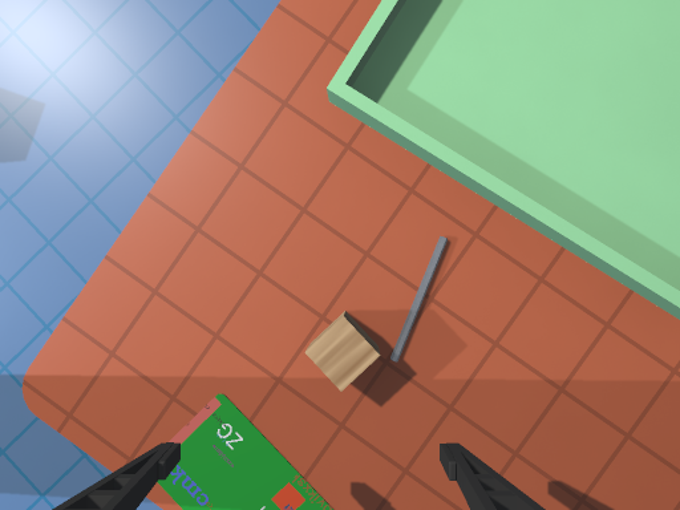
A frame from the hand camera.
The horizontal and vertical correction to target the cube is 1.1 cm to the right and 2.3 cm up.
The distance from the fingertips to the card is 9.6 cm.
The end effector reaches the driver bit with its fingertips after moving 4.7 cm to the right, 4.4 cm up and 7.2 cm forward.
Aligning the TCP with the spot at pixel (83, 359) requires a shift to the left.
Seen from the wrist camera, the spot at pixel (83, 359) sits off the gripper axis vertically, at 1.3 cm up.
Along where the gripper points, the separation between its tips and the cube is 5.3 cm.
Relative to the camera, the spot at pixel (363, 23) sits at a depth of 24.3 cm.
